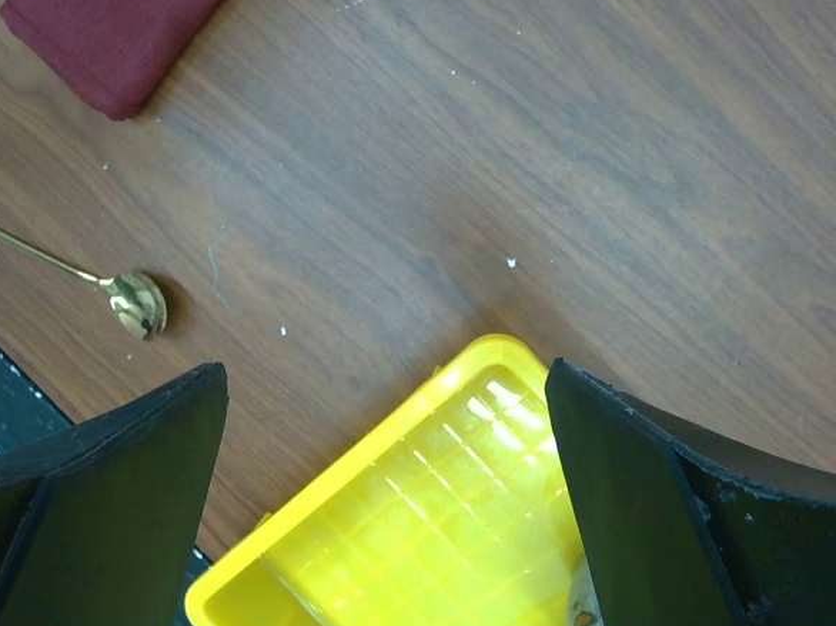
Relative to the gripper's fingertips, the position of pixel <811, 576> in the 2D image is lower.
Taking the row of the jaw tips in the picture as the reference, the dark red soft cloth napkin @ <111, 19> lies above it.
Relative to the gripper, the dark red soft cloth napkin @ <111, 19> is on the left.
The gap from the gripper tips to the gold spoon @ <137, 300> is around 24.4 cm.
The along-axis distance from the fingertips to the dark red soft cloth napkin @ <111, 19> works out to 23.1 cm.
